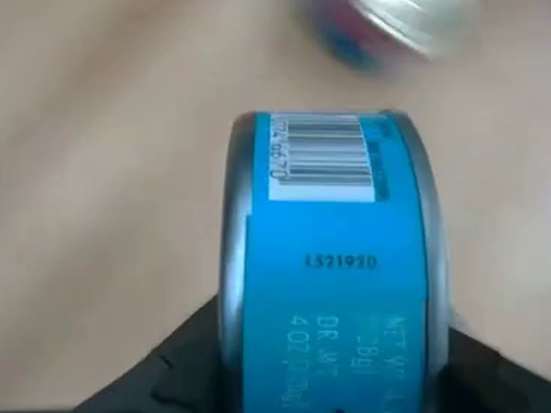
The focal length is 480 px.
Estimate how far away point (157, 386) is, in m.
0.062
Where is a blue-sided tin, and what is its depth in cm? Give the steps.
Pixel: (335, 300)
Endpoints: (220, 300), (448, 300)
Size in pixels = 448 - 220 = 228 px
Real size ≈ 3.4 cm
Distance from the camera = focal length · real size / size in pixels = 480 · 3.4 / 228 = 7.2 cm
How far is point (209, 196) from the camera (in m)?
0.236
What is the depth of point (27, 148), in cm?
20.2
